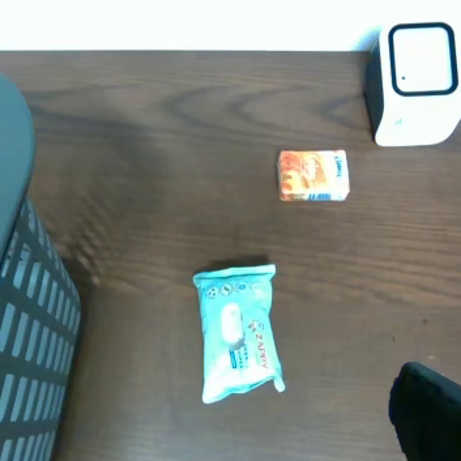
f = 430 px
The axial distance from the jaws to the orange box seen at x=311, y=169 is 0.39 metres.
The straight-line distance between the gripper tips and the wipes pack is 0.31 metres.
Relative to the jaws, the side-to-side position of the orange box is 0.14 metres right.
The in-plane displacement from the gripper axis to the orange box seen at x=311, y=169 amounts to 0.14 metres right and 0.07 metres down.
